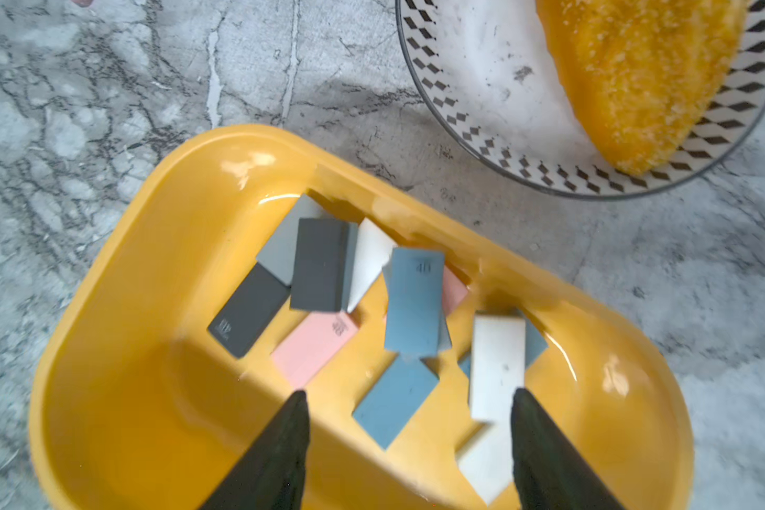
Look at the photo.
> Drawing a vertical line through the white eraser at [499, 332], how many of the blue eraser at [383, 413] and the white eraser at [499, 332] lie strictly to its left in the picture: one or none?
One.
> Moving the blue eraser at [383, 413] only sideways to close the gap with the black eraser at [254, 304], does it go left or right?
Left.
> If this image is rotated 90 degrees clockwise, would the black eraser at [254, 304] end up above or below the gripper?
Above.
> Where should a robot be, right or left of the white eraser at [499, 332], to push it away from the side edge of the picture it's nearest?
Right.
